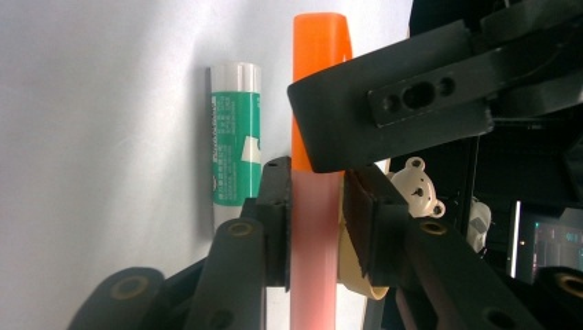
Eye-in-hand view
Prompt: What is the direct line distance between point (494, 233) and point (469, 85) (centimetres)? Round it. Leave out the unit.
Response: 163

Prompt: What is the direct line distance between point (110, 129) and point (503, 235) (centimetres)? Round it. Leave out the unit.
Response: 166

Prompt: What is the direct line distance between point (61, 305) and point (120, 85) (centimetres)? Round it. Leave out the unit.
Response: 8

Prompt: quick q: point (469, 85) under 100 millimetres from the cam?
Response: yes

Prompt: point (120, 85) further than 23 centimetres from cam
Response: no

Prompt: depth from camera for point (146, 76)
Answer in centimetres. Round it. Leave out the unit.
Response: 13

